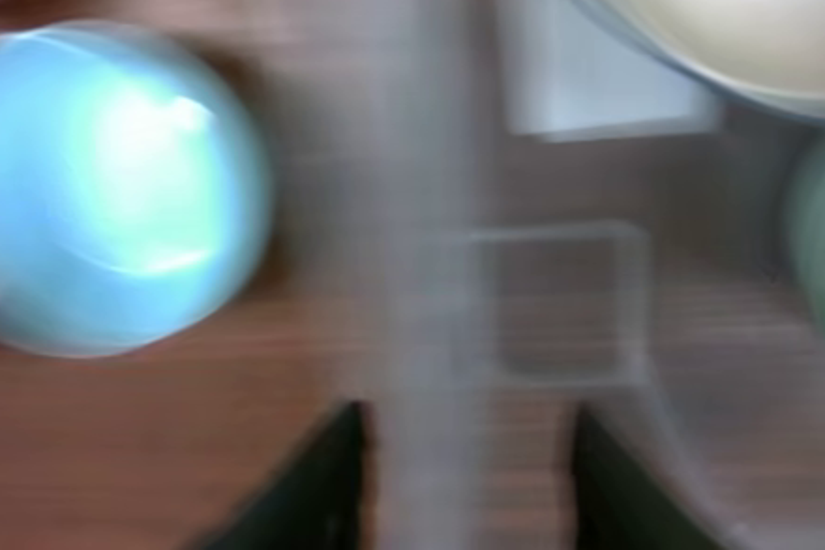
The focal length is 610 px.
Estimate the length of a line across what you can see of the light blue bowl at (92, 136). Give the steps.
Physical span ~ 11.8 cm
Edge pixels: (49, 29), (157, 338)
Apparent span = sqrt((157 - 49)**2 + (338 - 29)**2) = 327 px
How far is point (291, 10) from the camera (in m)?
0.243
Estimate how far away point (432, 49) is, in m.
0.244
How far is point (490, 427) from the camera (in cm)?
29.2
